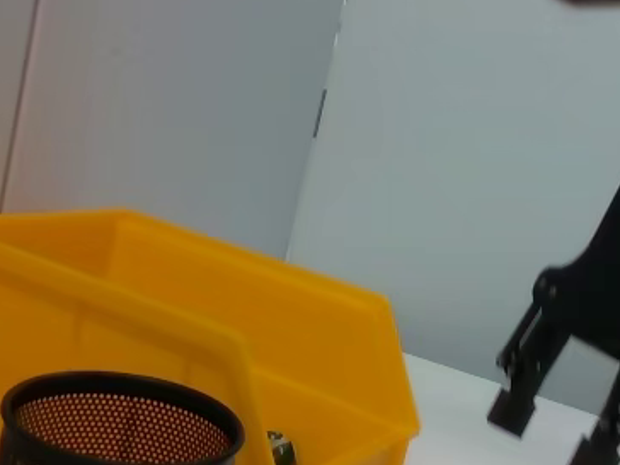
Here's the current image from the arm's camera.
From this vantage point, how far off is point x=292, y=443?
Answer: 21.6 inches
For the log: distance between point x=188, y=181 and point x=292, y=443?
Answer: 10.2 inches
Give the depth of point x=147, y=356 relative to the camera.
Answer: 17.7 inches
Distance, point x=147, y=356 to point x=607, y=92?
Answer: 21.7 inches
Could you estimate how far point x=188, y=181 is from the camera?
Answer: 29.4 inches
distance camera point x=464, y=419
Answer: 29.3 inches
I need the actual distance from point x=312, y=75 to point x=464, y=419, not the on-screen one.
Answer: 12.8 inches
